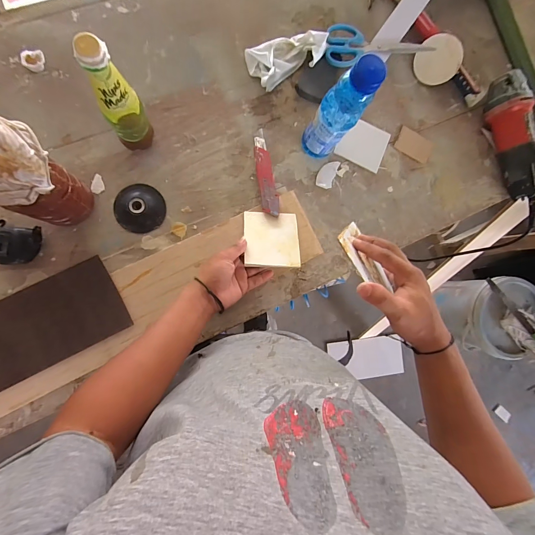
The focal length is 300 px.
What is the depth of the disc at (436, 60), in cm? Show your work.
Edge pixels: (438, 33), (438, 85)
Real size parallel to the image plane: about 10.2 cm
Apparent size = 85 - 33 = 52 px
Depth = focal length * real size / apparent size = 300 * 10.2 / 52 = 58.8 cm
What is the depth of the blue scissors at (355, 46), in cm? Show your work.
Edge pixels: (325, 48), (435, 49)
Real size parallel to the image plane: about 20.8 cm
Apparent size = sqrt((435 - 325)^2 + (49 - 48)^2) = 110 px
Depth = focal length * real size / apparent size = 300 * 20.8 / 110 = 56.7 cm
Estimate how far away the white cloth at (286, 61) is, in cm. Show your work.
Edge pixels: (245, 62), (328, 34)
Real size parallel to the image plane: about 16.1 cm
Apparent size = sqrt((328 - 245)^2 + (62 - 34)^2) = 88 px
Depth = focal length * real size / apparent size = 300 * 16.1 / 88 = 54.9 cm
